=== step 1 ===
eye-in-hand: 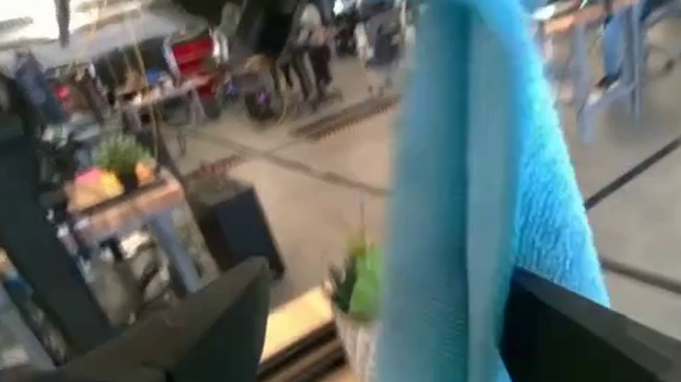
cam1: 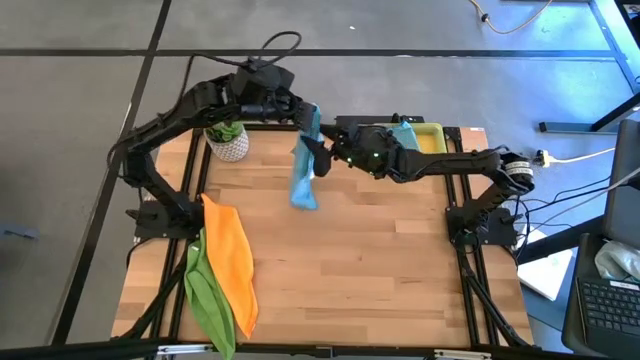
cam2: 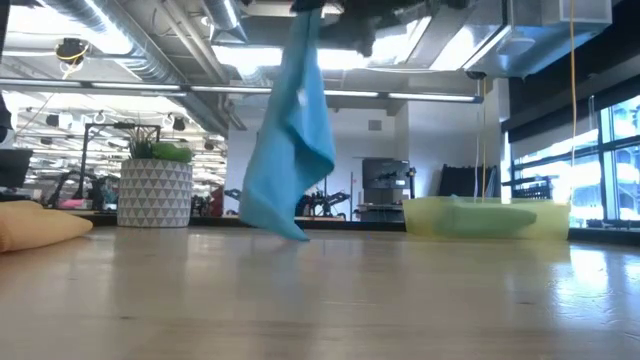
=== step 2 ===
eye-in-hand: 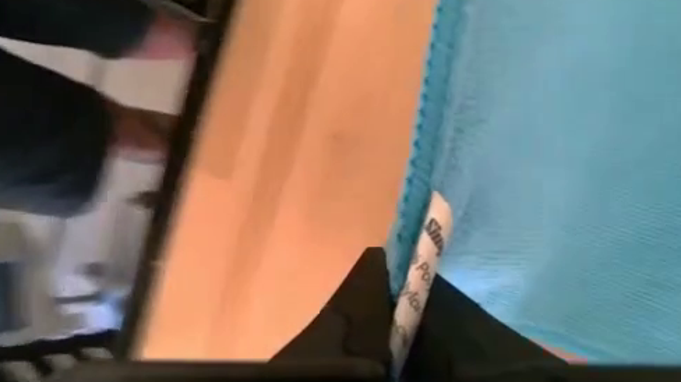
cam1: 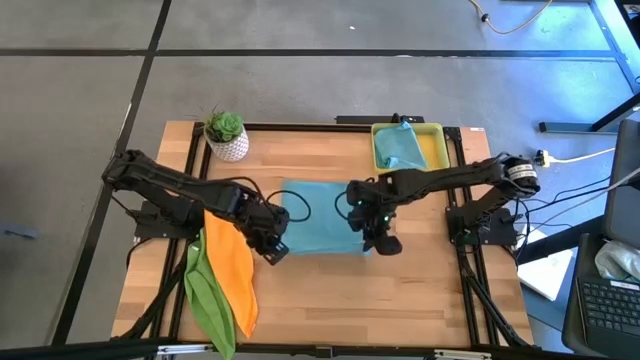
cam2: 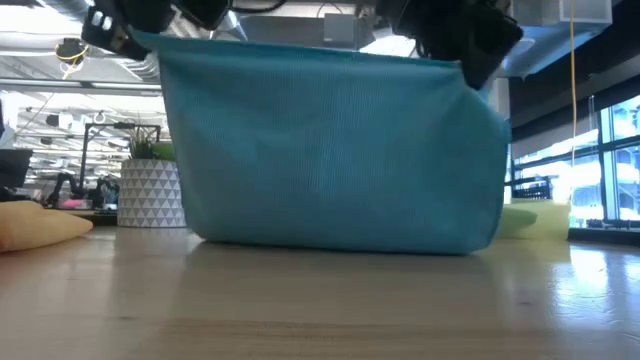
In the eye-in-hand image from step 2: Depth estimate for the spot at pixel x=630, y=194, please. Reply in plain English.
It's 0.2 meters away.

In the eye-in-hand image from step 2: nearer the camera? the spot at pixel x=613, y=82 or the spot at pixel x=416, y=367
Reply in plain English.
It's the spot at pixel x=416, y=367.

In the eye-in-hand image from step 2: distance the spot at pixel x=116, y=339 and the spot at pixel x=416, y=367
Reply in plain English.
0.4 meters or so.

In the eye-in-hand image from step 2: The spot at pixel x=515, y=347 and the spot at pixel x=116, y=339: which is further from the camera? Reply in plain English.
My answer is the spot at pixel x=116, y=339.

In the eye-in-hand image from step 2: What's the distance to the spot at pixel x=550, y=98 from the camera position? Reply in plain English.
The camera is 0.2 meters from the spot at pixel x=550, y=98.

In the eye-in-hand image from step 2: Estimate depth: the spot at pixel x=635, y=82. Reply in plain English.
0.2 meters.

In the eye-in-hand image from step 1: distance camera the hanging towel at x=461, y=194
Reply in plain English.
It's 0.1 meters away.

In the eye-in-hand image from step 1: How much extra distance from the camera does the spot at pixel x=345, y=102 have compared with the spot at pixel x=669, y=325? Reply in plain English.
Estimated 3.3 meters.

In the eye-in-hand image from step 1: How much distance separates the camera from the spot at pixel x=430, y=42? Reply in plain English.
0.1 meters or so.

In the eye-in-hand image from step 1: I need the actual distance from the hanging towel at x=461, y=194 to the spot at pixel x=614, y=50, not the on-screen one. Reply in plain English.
Roughly 3.6 meters.

